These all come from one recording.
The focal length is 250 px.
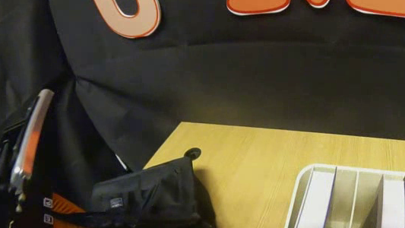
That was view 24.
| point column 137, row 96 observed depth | 837 mm |
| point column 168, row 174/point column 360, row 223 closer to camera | Point column 360, row 223 |
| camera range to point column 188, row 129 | 820 mm |
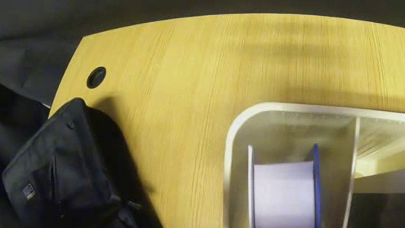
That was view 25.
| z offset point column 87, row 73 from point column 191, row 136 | 151 mm |
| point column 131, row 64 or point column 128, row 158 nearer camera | Point column 128, row 158 |
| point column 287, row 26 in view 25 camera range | 375 mm |
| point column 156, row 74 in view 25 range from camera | 428 mm |
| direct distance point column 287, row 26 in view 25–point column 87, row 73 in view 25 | 428 mm |
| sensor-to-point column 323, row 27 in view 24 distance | 360 mm |
